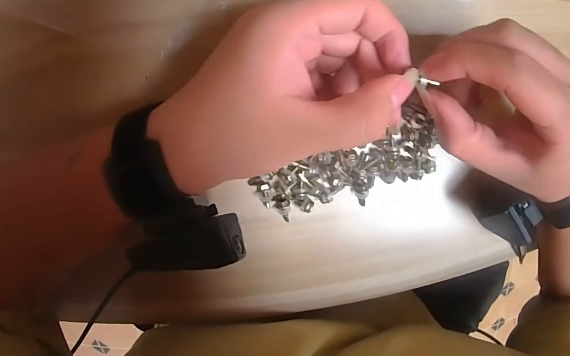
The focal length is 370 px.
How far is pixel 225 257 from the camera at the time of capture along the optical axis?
0.208 metres

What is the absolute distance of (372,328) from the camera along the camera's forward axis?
0.299m

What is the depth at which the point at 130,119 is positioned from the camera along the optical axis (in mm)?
184

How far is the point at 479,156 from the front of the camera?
0.173 meters

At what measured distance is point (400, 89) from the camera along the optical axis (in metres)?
0.162

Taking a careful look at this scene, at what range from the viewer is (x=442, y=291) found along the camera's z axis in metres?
0.394

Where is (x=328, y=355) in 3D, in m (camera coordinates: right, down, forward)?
(0.028, 0.131, 0.245)

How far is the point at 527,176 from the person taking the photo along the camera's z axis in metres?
0.170

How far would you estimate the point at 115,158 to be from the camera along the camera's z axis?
176 mm

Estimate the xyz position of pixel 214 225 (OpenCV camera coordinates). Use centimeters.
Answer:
(-4.0, 2.7, 20.7)

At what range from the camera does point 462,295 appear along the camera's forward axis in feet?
1.305
